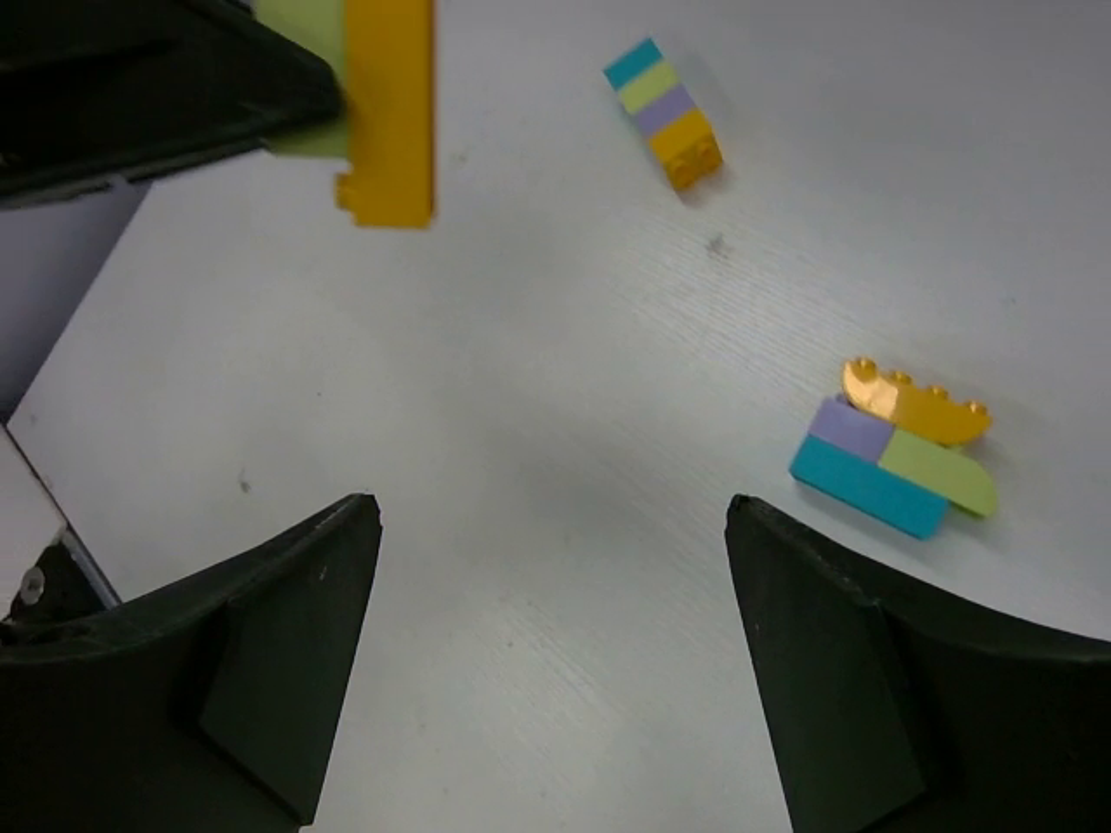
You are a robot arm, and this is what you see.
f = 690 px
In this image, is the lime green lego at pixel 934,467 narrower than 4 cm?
yes
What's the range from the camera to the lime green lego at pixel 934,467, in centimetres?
The camera is 28.4 cm from the lime green lego at pixel 934,467.
